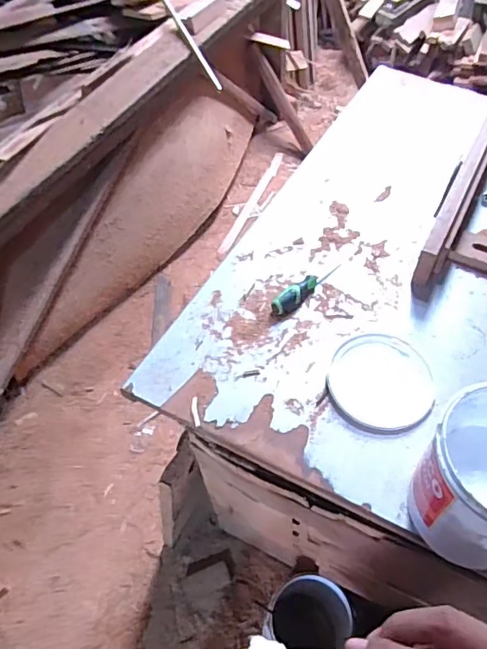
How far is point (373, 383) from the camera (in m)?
0.842
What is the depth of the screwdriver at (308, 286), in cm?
97.1
